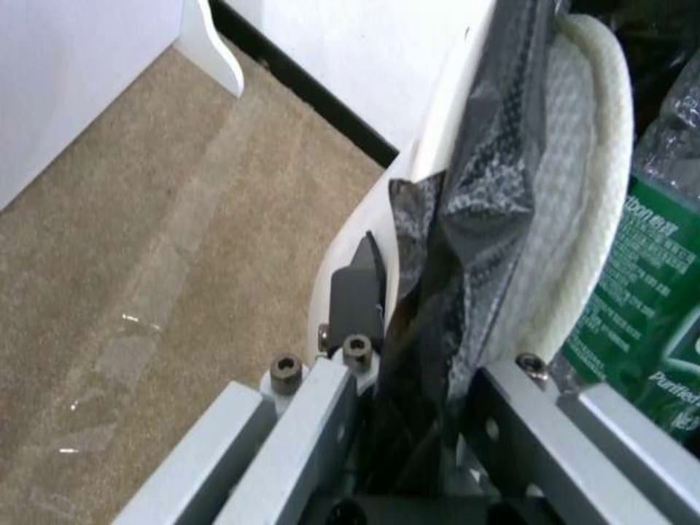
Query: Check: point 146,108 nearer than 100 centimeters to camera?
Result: yes
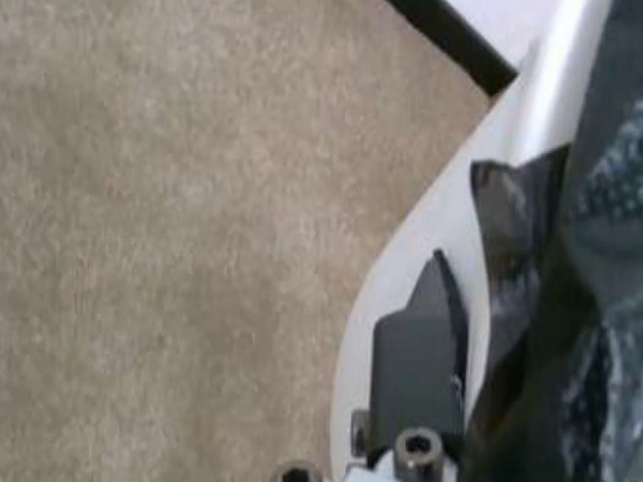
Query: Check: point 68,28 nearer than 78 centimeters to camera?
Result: yes
